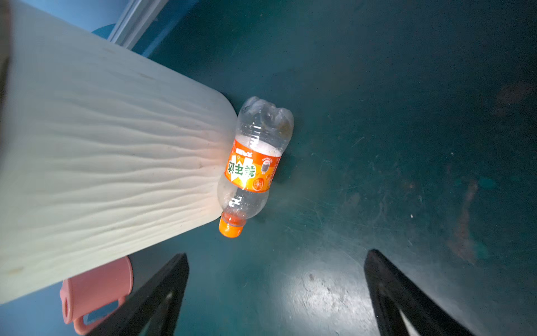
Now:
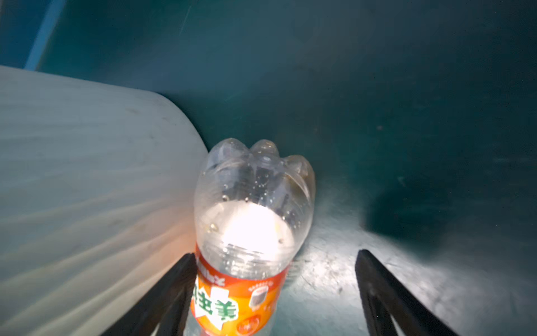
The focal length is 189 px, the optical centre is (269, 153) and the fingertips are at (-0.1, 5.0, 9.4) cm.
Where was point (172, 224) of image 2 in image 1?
[218, 140]
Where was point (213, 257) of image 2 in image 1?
[246, 140]
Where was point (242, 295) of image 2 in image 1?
[258, 162]
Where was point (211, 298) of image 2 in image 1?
[243, 165]
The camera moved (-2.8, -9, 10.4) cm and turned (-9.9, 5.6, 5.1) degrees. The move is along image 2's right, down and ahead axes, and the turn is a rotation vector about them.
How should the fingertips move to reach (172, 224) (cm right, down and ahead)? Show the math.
In image 1: (218, 140)
Lens distortion: small
With the camera's turn undone = (218, 140) rotated by (9.9, -5.6, -5.1) degrees = (193, 111)
Shift in y = 111 − 224 = -113 px
Pixels from centre = 111 − 153 = -42 px
Depth = (focal length × move down − pixels from centre × move ahead) ÷ shift = (189 × (-9) − (-42) × 10.4) ÷ (-113) = (-1701 − (-436.8)) ÷ (-113) = -1264.2 ÷ (-113) = 11.2 cm
Right of the camera ≈ -5.8 cm
Down from the camera ≈ 3.9 cm
Offset = (right, down, depth) − fingertips = (-5.8, 3.9, 11.2) − (-0.1, 5.0, 9.4) = (-5.7, -1.1, 1.8) cm
Between the fingers? no
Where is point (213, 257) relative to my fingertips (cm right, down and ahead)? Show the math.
In image 1: (246, 140)
Lens distortion: small
With the camera's turn undone = (246, 140) rotated by (9.9, -5.6, -5.1) degrees = (223, 109)
Shift in y = 109 − 257 = -148 px
Pixels from centre = 109 − 153 = -44 px
Depth = (focal length × move down − pixels from centre × move ahead) ÷ shift = (189 × (-9) − (-44) × 10.4) ÷ (-148) = (-1701 − (-457.6)) ÷ (-148) = -1243.4 ÷ (-148) = 8.4 cm
Right of the camera ≈ -2.5 cm
Down from the camera ≈ 4.3 cm
Offset = (right, down, depth) − fingertips = (-2.5, 4.3, 8.4) − (-0.1, 5.0, 9.4) = (-2.4, -0.7, -1.0) cm
Between the fingers? maybe
